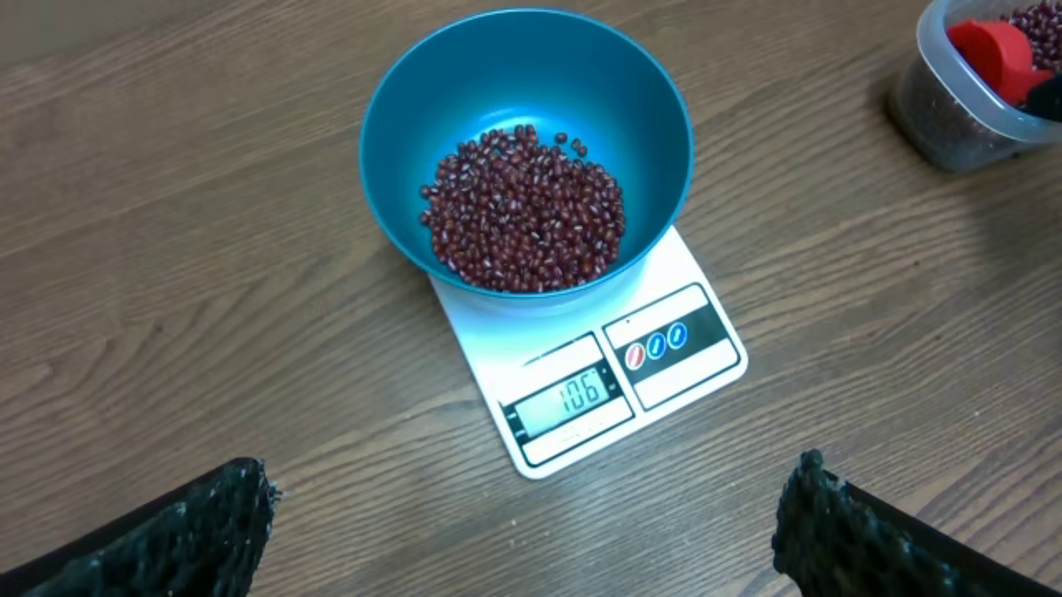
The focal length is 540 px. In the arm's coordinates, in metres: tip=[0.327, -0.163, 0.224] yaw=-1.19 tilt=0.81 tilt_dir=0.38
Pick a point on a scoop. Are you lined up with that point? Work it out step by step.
Scoop: pixel (989, 42)
Spot straight below the gripper: (529, 497)
Offset right in the image ≈ 0.278 m
Offset up in the image ≈ 0.261 m
Image right, in the arm's axes = (cos(yaw), sin(yaw)) = (cos(-1.19), sin(-1.19)) = (0.372, -0.928)
Image up, in the arm's axes = (-sin(yaw), cos(yaw)) = (0.928, 0.372)
Move = offset right * image right + offset up * image up = 0.278 * (0.372, -0.928) + 0.261 * (0.928, 0.372) = (0.346, -0.161) m
New position = tip + move = (0.327, -0.163) + (0.346, -0.161) = (0.673, -0.324) m
Length of the move = sqrt(0.346^2 + (-0.161)^2) = 0.382 m
Lined up (within 0.02 m)? 0.382 >= 0.02, so no
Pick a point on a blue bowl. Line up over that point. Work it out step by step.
Blue bowl: pixel (536, 67)
Spot straight below the gripper: (529, 497)
Offset right in the image ≈ 0.002 m
Offset up in the image ≈ 0.242 m
Image right, in the arm's axes = (cos(yaw), sin(yaw)) = (cos(-1.19), sin(-1.19)) = (0.372, -0.928)
Image up, in the arm's axes = (-sin(yaw), cos(yaw)) = (0.928, 0.372)
Move = offset right * image right + offset up * image up = 0.002 * (0.372, -0.928) + 0.242 * (0.928, 0.372) = (0.225, 0.088) m
New position = tip + move = (0.327, -0.163) + (0.225, 0.088) = (0.552, -0.075) m
Length of the move = sqrt(0.225^2 + 0.088^2) = 0.242 m
Lined up to begin with (within 0.02 m)? 0.242 >= 0.02, so no
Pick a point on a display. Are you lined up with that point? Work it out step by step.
Display: pixel (576, 395)
Spot straight below the gripper: (529, 497)
Offset right in the image ≈ 0.027 m
Offset up in the image ≈ 0.056 m
Image right, in the arm's axes = (cos(yaw), sin(yaw)) = (cos(-1.19), sin(-1.19)) = (0.372, -0.928)
Image up, in the arm's axes = (-sin(yaw), cos(yaw)) = (0.928, 0.372)
Move = offset right * image right + offset up * image up = 0.027 * (0.372, -0.928) + 0.056 * (0.928, 0.372) = (0.062, -0.004) m
New position = tip + move = (0.327, -0.163) + (0.062, -0.004) = (0.389, -0.167) m
Length of the move = sqrt(0.062^2 + (-0.004)^2) = 0.062 m
Lined up (within 0.02 m)? 0.062 >= 0.02, so no
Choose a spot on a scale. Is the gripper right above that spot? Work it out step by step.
Scale: pixel (591, 362)
Spot straight below the gripper: (529, 497)
Offset right in the image ≈ 0.035 m
Offset up in the image ≈ 0.075 m
Image right, in the arm's axes = (cos(yaw), sin(yaw)) = (cos(-1.19), sin(-1.19)) = (0.372, -0.928)
Image up, in the arm's axes = (-sin(yaw), cos(yaw)) = (0.928, 0.372)
Move = offset right * image right + offset up * image up = 0.035 * (0.372, -0.928) + 0.075 * (0.928, 0.372) = (0.083, -0.005) m
New position = tip + move = (0.327, -0.163) + (0.083, -0.005) = (0.410, -0.168) m
Length of the move = sqrt(0.083^2 + (-0.005)^2) = 0.083 m
Lined up (within 0.02 m)? 0.083 >= 0.02, so no
